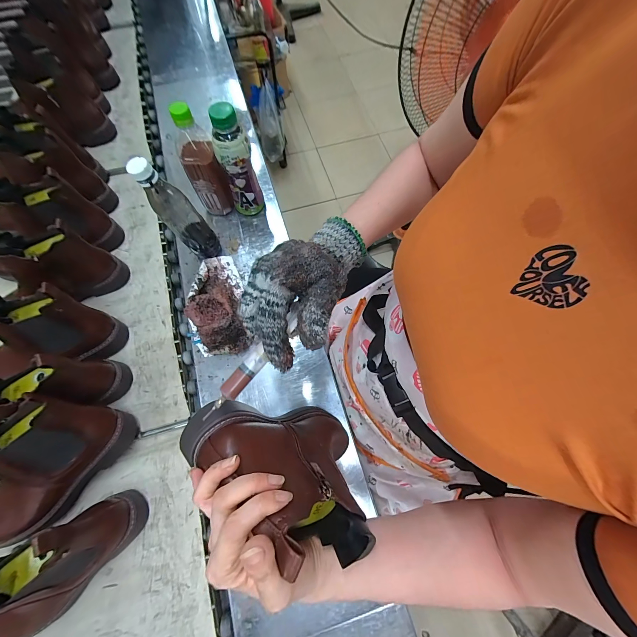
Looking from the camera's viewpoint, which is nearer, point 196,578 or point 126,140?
point 196,578

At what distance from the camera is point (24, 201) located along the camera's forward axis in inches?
19.04

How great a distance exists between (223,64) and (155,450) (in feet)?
3.384

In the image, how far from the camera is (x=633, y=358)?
12.8 centimetres

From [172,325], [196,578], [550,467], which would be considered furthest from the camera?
[172,325]

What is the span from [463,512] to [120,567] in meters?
0.495

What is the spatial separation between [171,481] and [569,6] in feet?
2.146

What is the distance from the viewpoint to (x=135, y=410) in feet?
1.636

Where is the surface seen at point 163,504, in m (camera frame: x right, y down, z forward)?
(-0.249, 0.299, 0.447)

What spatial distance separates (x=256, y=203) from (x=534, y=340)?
0.556 metres

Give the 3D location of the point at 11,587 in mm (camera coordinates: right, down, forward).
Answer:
(-334, 294, 303)

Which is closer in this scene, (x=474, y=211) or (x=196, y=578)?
(x=474, y=211)

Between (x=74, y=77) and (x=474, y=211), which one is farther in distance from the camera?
(x=74, y=77)

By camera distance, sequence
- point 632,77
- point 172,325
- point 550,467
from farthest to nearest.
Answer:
1. point 172,325
2. point 550,467
3. point 632,77

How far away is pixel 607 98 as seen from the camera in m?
0.137

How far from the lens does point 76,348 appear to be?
18.75 inches

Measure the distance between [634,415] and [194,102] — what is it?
1008 millimetres

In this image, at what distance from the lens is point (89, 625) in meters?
0.395

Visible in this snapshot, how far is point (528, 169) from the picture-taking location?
6.66 inches

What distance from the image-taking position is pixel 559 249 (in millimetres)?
151

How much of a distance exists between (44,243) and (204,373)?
0.335 m

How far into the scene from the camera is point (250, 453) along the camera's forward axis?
0.246 metres

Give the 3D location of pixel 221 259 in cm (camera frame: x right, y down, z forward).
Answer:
(-19.5, -11.9, 56.1)
